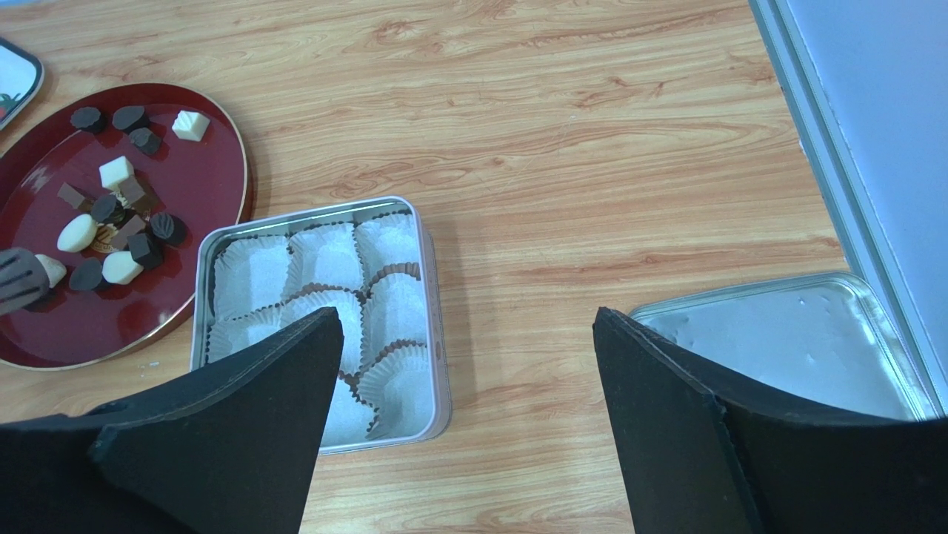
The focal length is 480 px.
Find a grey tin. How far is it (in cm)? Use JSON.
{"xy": [353, 212], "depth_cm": 39.5}
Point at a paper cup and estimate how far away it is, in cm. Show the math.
Pixel: (252, 264)
Edges: (214, 281), (287, 272)
Size in pixels = sqrt((287 - 214)**2 + (281 - 272)**2) = 74 px
Real size ~ 6.1 cm
Distance = focal length * real size / size in pixels = 480 * 6.1 / 74 = 39.6 cm
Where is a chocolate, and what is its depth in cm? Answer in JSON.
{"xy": [146, 142], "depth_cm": 48.3}
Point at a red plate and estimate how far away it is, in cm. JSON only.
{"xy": [90, 327], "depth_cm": 43.3}
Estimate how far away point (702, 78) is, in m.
0.44
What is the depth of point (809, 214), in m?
0.38
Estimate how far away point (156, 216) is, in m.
0.45
